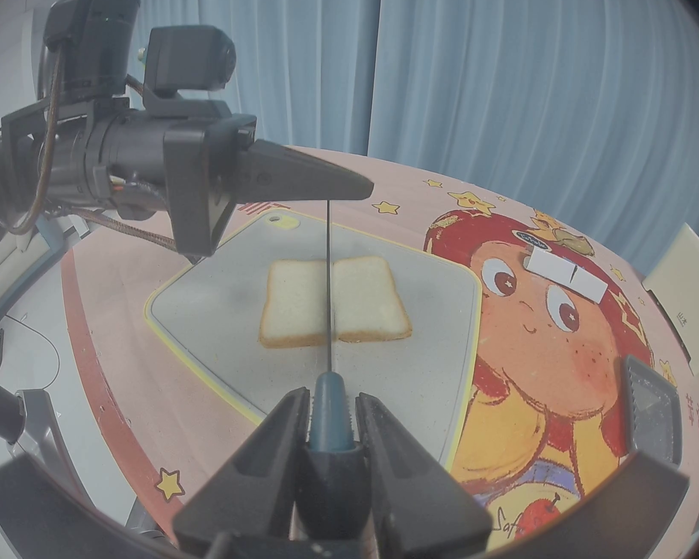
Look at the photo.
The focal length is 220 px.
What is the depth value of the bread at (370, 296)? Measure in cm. 16.5cm
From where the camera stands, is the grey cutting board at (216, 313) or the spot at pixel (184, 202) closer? the spot at pixel (184, 202)
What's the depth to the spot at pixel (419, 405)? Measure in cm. 11.9cm
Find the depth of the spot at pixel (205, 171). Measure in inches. 2.4in
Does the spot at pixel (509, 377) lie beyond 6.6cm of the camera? yes
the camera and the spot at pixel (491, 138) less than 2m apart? yes
